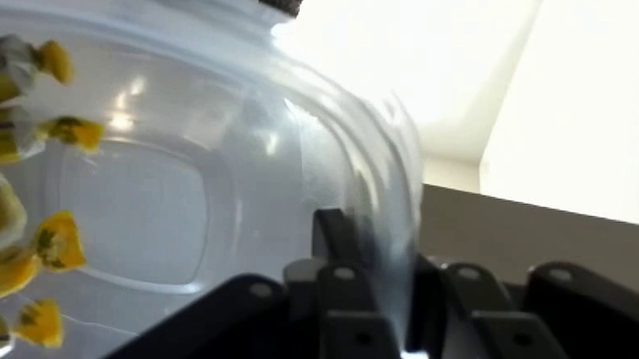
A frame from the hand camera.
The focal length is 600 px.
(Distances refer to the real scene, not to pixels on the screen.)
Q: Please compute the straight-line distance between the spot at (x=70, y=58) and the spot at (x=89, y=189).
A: 2 in
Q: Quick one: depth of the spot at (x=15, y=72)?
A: 7 in
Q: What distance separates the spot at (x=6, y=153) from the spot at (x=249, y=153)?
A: 3 in
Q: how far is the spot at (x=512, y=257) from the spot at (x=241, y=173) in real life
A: 44 in
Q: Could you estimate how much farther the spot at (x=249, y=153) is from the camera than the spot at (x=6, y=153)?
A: 1 in
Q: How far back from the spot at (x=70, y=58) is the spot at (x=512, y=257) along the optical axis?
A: 42 in
